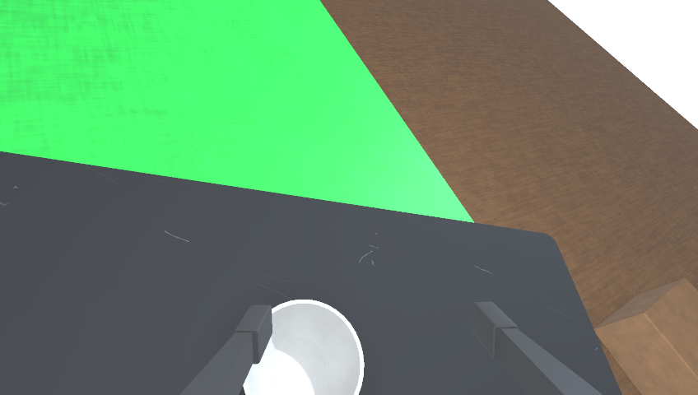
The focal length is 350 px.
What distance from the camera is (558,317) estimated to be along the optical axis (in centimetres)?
37.4

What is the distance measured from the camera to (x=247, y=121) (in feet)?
1.29

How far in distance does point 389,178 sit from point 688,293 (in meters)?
1.81

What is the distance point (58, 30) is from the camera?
380mm

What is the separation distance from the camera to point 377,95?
0.50 metres

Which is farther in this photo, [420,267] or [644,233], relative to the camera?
[644,233]

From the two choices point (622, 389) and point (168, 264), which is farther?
point (622, 389)

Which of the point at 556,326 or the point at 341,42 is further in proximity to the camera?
the point at 341,42

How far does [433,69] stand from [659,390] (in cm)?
199.7

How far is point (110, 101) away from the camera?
1.146ft

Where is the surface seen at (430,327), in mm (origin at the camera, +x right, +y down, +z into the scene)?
(74, 118, 320)

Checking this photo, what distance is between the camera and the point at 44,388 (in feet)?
0.70

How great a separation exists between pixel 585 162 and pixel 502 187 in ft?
2.84

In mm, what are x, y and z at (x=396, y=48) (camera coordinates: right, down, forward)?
(319, -1007, 2375)

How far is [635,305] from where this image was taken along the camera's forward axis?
5.010 feet

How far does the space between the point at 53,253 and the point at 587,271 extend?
2036mm

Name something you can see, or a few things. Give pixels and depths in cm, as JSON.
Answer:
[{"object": "bowl", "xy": [308, 353], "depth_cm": 27.0}]

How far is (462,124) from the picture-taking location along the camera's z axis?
210.2cm
